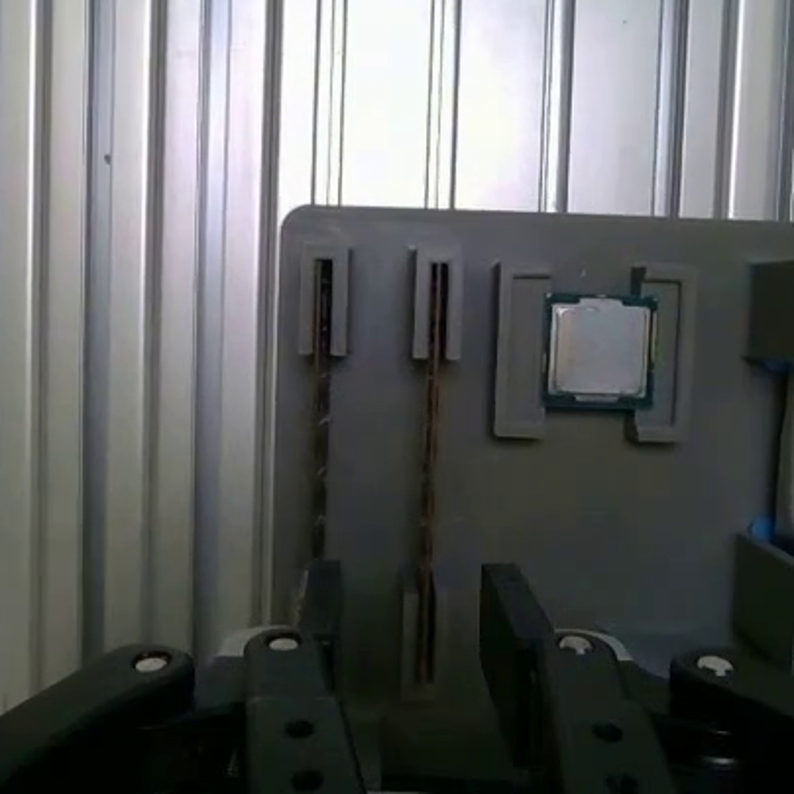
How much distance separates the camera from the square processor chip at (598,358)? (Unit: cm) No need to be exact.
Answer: Around 25 cm.
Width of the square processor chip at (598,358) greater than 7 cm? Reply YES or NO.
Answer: NO.
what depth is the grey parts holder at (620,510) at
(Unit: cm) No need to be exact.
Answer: Around 27 cm.
